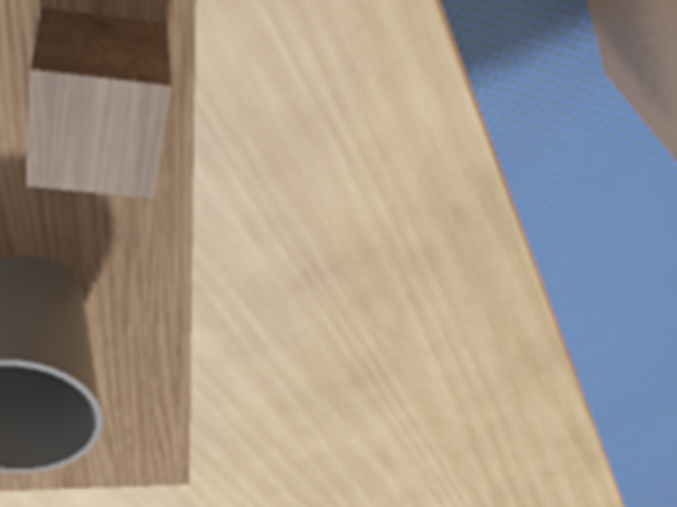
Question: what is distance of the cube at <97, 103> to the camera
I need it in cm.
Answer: About 30.2 centimetres from the camera.

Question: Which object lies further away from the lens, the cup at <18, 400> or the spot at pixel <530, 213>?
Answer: The spot at pixel <530, 213>, by depth.

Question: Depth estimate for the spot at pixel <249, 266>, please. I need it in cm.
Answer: I'd estimate 43.6 centimetres.

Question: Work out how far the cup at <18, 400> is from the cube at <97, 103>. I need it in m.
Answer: Roughly 0.182 metres in a straight line.

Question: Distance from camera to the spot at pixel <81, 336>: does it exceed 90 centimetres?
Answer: Nope

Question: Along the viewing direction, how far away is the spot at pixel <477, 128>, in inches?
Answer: Somewhere near 16.0 inches.

